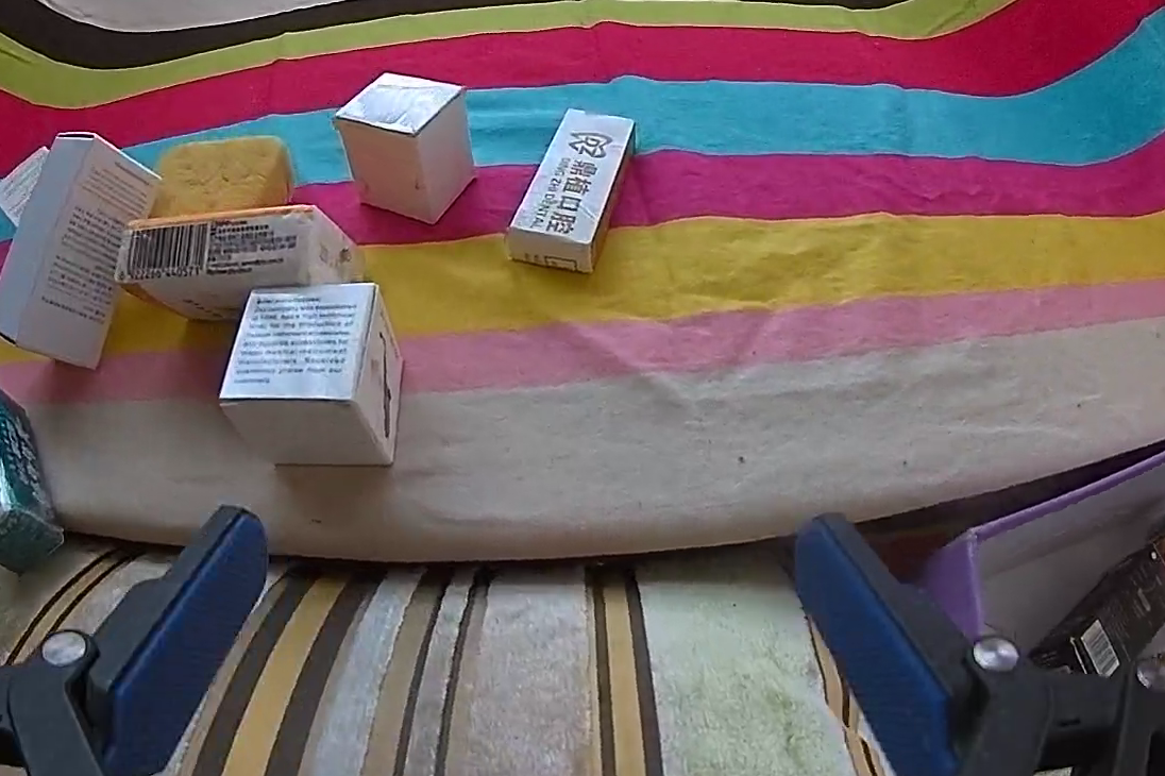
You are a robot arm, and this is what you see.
- For my lab report, what is the width of the white cube box at (402,130)?
- That'd be about 4.8 cm.
